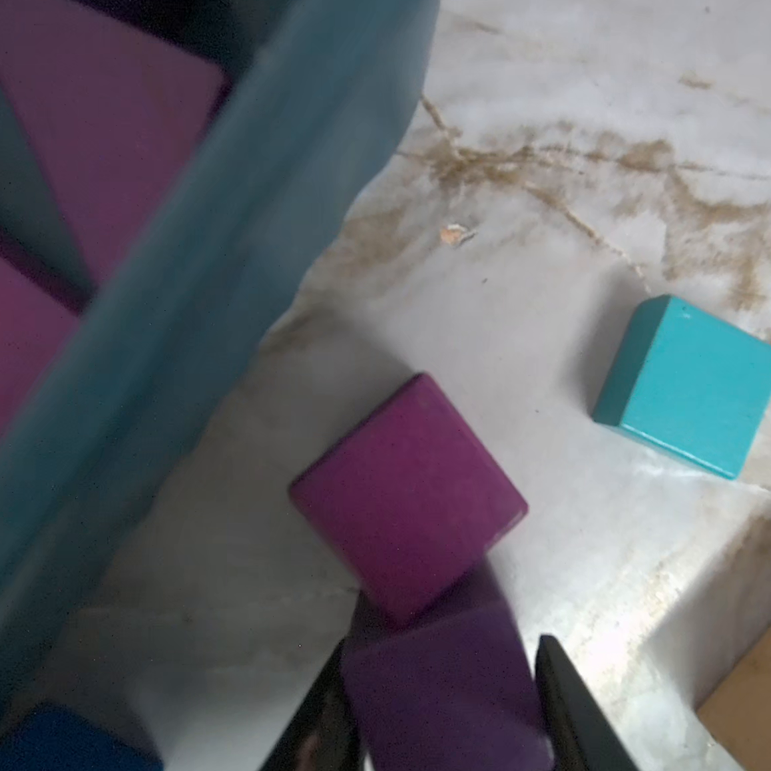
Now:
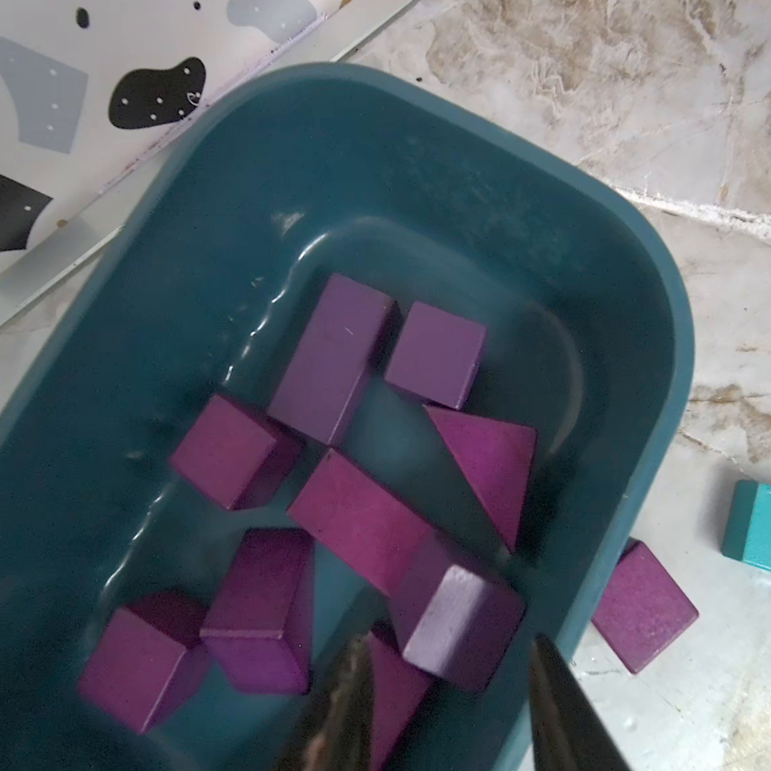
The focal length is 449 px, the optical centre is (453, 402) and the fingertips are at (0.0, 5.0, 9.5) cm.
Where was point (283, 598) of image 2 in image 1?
out of view
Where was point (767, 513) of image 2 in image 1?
[674, 349]
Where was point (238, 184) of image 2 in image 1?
out of view
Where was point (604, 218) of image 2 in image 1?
out of view
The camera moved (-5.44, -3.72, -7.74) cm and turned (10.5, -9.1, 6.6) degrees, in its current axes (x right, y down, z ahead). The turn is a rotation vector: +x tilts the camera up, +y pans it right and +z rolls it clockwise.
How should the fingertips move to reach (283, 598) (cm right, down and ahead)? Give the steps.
In image 1: out of view, so can't triangulate
Depth by eye: about 15.6 cm
Right of the camera: about -5.9 cm
Down from the camera: about 6.4 cm
Offset = (right, down, depth) - fingertips = (-5.9, 6.4, 15.6) - (0.0, 5.0, 9.5) = (-5.9, 1.4, 6.1) cm
Between the fingers? no
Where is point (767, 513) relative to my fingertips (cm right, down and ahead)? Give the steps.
In image 1: (674, 349)
Lens distortion: small, but non-square pixels can throw off triangulation
Depth by eye: about 16.1 cm
Right of the camera: about 11.3 cm
Down from the camera: about 3.7 cm
Offset = (right, down, depth) - fingertips = (11.3, 3.7, 16.1) - (0.0, 5.0, 9.5) = (11.3, -1.3, 6.6) cm
Between the fingers? no
